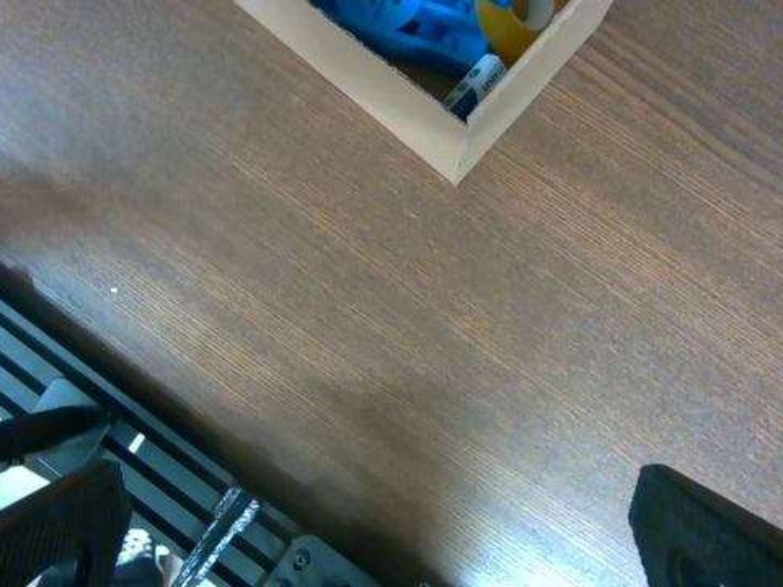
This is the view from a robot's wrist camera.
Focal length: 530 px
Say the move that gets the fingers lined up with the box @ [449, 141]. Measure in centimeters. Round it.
Right: 3 centimeters, up: 3 centimeters
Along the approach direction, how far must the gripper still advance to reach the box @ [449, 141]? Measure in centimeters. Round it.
20 centimeters
